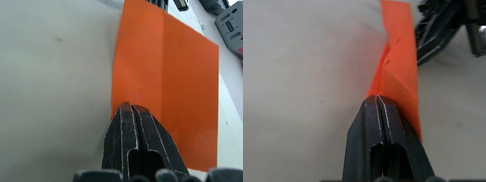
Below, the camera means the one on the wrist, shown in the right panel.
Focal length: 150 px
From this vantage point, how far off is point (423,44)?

roughly 124 mm

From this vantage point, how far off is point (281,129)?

roughly 92 mm

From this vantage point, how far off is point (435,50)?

roughly 125 mm

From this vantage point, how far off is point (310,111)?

roughly 103 mm

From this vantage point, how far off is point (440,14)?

roughly 123 mm

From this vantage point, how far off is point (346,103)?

roughly 112 mm

